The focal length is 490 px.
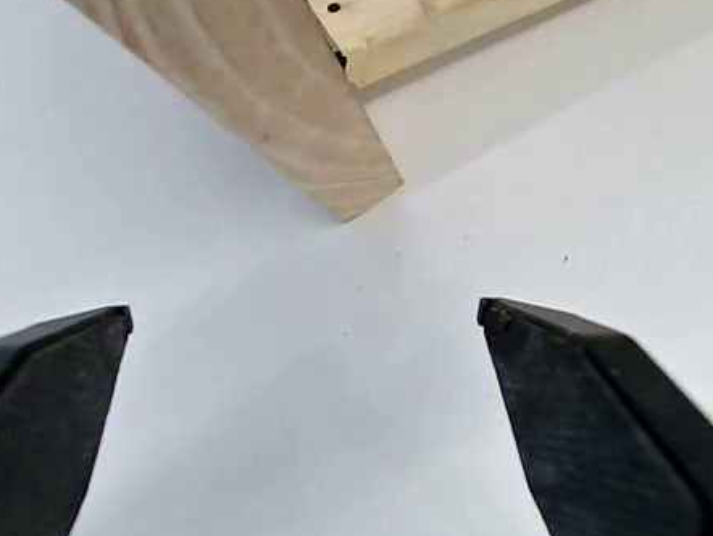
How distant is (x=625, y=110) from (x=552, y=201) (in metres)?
0.04

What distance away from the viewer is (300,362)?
0.492 ft

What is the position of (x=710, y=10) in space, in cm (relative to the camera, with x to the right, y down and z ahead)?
(10.6, -7.8, 15.6)

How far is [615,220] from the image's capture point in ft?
0.48

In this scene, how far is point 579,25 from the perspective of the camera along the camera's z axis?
6.34 inches

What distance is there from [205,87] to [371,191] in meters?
0.07

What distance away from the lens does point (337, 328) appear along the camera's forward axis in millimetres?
151

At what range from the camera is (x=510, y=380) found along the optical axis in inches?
3.70

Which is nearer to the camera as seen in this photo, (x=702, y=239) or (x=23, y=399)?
(x=23, y=399)

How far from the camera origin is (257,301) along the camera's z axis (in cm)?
15.5

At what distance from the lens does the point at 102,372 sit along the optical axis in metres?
0.09

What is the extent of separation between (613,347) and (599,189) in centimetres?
9.3

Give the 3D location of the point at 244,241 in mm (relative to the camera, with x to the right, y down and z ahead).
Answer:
(-37, -9, 160)

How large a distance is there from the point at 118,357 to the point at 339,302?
0.235 ft

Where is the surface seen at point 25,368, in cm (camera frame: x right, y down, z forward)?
(-4.5, 1.4, 6.3)

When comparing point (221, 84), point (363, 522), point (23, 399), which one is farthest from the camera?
point (363, 522)

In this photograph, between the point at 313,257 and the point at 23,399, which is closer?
the point at 23,399

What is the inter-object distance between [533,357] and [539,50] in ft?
0.39

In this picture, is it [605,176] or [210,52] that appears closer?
[210,52]

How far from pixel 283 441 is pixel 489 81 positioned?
0.13 m

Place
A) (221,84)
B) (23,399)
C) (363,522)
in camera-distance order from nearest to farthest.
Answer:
1. (23,399)
2. (221,84)
3. (363,522)

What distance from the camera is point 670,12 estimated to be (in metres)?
0.16

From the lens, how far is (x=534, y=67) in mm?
161
